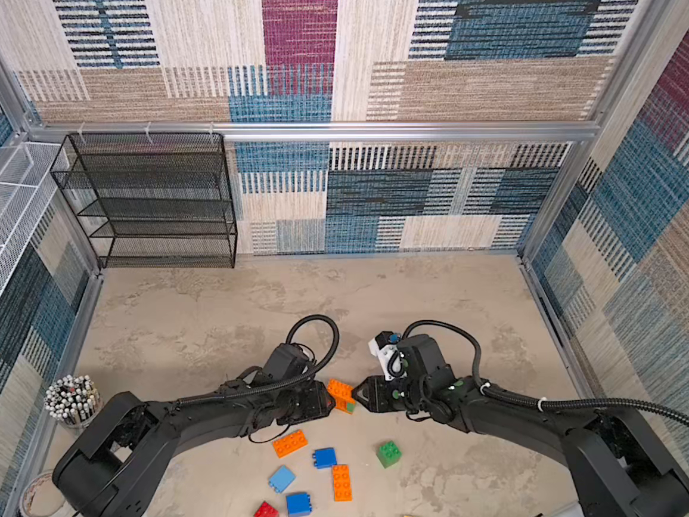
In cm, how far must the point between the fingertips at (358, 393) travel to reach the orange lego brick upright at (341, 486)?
17.9
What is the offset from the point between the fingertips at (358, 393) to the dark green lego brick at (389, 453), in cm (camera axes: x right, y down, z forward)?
5.1, 10.3, -5.3
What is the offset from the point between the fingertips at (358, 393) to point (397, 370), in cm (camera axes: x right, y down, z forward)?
5.8, -6.1, -9.2
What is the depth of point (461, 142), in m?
1.03
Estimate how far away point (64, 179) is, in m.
0.93
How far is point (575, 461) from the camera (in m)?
0.47
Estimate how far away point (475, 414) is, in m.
0.63
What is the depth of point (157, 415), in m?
0.51
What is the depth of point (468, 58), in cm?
87.0
